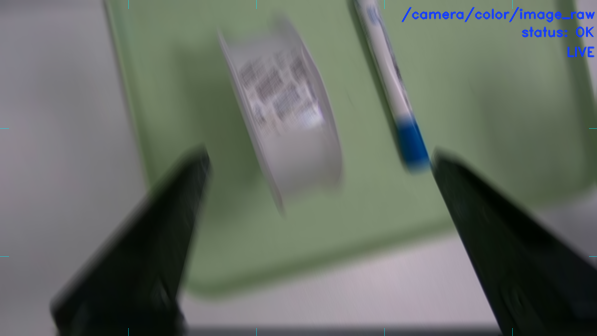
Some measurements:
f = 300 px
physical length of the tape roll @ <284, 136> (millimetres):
81
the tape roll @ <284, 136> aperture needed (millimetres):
39
